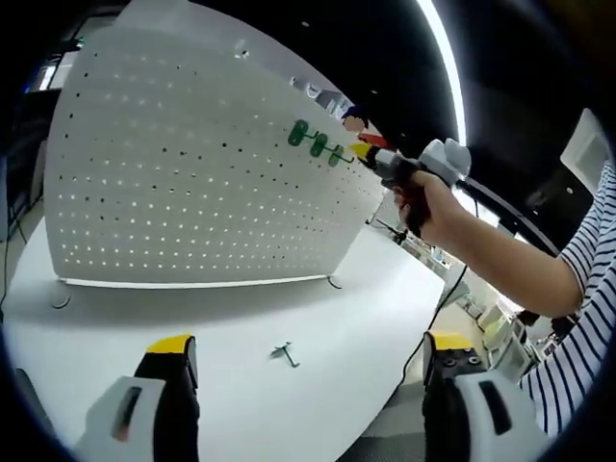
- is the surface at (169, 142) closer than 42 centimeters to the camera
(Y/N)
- Y
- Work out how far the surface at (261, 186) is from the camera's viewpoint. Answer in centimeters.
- ~31.0 centimeters
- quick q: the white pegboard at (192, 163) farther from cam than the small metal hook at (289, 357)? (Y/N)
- N
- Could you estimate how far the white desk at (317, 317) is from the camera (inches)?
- ~17.1 inches
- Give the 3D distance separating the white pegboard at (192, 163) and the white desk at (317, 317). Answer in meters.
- ~0.386 meters
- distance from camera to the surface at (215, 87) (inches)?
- ~6.9 inches
